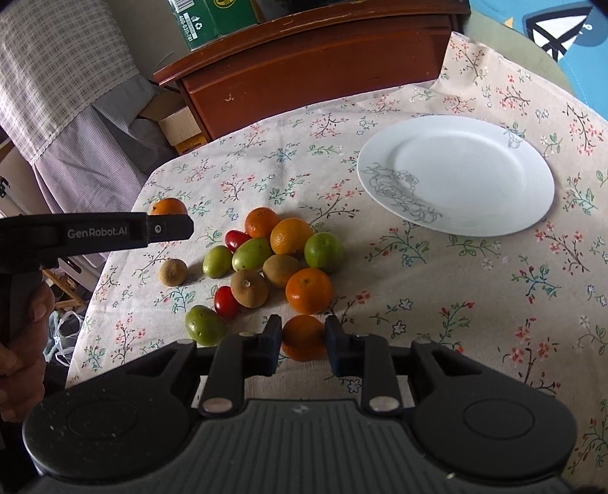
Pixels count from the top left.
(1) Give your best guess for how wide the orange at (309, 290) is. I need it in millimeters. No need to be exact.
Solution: Roughly 32 mm.
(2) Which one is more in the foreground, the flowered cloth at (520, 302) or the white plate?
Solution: The flowered cloth is closer to the camera.
